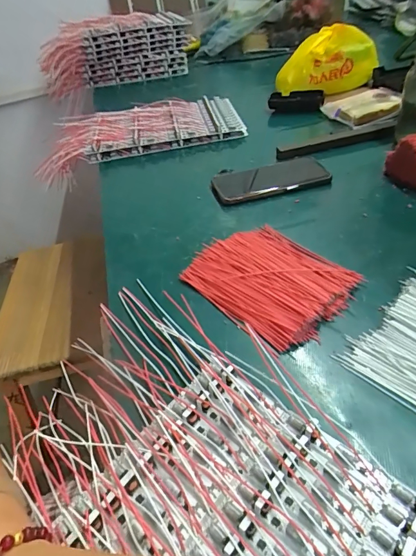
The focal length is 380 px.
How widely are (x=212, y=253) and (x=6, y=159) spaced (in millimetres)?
1277

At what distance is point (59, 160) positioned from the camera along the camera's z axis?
2.353ft

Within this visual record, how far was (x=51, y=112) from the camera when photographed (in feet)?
4.058

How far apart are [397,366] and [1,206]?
155.7 cm

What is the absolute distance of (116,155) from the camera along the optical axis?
2.321 ft

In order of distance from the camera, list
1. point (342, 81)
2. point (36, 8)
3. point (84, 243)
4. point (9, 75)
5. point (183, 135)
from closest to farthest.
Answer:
point (183, 135), point (342, 81), point (84, 243), point (36, 8), point (9, 75)

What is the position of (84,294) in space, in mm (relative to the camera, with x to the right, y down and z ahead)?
(-243, 32, 752)

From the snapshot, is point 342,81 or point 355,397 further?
point 342,81

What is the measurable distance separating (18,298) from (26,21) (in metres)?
0.803

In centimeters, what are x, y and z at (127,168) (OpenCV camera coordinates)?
(-14.9, -20.1, 70.2)

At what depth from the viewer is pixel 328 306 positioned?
0.358 m

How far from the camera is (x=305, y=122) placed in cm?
72.5

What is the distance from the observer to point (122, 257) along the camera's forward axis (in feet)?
1.529

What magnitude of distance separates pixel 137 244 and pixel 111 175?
25.1 centimetres

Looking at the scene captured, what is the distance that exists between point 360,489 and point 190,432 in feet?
0.389

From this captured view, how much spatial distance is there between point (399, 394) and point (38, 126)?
1.359m

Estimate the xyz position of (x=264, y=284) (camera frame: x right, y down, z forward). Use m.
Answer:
(0.056, 0.006, 0.378)

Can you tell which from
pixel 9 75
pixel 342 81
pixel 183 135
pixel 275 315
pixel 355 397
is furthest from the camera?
pixel 9 75

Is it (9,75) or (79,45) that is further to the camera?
(9,75)

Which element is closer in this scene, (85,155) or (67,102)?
(85,155)

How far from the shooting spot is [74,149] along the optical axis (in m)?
0.708

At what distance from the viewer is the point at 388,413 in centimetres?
28.5

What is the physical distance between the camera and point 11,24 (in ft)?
3.523
